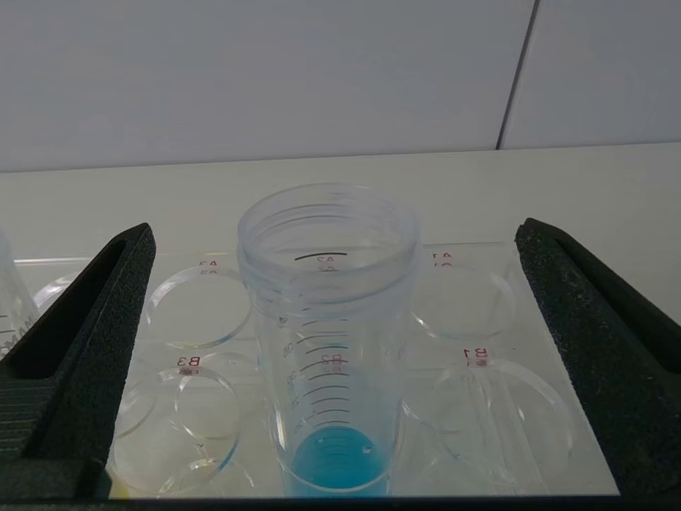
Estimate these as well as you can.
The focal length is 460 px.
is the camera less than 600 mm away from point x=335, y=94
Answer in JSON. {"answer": true}
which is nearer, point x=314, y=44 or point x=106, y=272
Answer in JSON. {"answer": "point x=106, y=272"}
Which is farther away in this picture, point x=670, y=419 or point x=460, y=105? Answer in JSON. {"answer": "point x=460, y=105"}
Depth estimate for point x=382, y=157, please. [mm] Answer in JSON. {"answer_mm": 473}
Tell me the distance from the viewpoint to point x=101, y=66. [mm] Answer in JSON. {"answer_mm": 402}
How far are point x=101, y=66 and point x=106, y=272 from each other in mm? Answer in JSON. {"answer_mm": 395}
